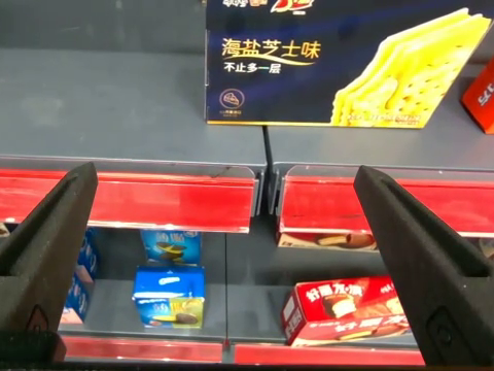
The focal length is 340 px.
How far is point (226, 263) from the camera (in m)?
0.605
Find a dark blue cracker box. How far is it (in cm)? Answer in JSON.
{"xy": [350, 62], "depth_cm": 20.9}
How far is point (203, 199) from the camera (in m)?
0.227
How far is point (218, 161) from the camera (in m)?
0.228
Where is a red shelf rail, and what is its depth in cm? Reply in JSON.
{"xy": [175, 196], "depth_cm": 22.7}
